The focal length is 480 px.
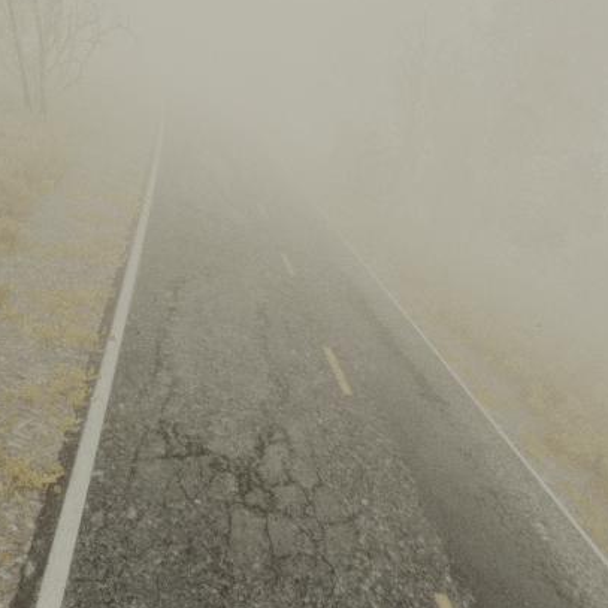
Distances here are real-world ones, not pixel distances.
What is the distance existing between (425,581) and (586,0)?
33572mm

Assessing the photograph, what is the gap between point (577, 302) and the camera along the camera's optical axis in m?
31.1

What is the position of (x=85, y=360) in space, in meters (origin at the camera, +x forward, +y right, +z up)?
(6.13, -2.82, -0.76)

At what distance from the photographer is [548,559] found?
5983mm

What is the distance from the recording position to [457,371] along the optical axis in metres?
11.6

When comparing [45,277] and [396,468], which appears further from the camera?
[45,277]

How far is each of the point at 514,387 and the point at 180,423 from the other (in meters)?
9.86

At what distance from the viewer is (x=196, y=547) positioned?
4081mm

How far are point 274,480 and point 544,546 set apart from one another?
4.02 metres

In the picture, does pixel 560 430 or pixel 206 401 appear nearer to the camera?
pixel 206 401

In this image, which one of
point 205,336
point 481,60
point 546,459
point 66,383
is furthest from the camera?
point 481,60

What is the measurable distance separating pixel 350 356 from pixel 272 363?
204 cm

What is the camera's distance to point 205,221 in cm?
1314

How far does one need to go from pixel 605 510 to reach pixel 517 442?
6.11 feet

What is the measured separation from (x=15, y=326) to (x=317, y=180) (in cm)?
2537

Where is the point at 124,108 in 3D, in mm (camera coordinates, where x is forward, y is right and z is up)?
(25828, -9148, 9768)

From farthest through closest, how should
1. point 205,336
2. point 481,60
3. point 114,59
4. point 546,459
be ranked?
point 114,59, point 481,60, point 546,459, point 205,336

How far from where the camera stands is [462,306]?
16.6 m

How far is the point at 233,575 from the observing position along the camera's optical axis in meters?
3.95

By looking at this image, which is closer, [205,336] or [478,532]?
[478,532]

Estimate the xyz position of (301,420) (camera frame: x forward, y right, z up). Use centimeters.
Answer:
(648, -4, -164)

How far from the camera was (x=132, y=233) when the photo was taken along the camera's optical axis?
1057 centimetres
